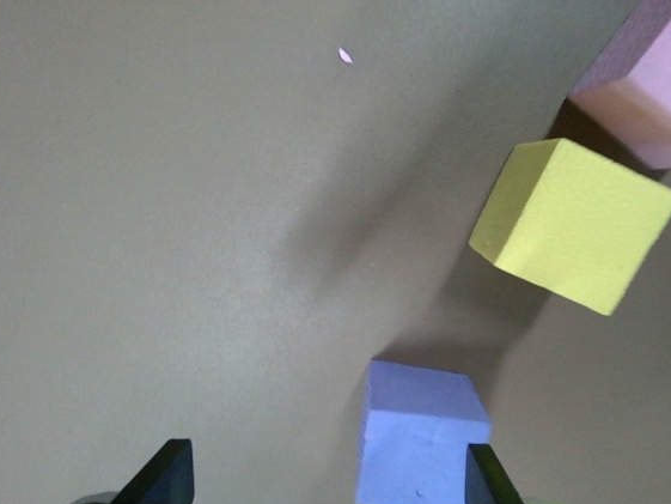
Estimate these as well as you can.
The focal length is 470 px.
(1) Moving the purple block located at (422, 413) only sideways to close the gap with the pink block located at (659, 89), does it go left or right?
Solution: right
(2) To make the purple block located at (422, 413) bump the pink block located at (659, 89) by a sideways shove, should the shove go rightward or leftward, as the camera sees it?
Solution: rightward
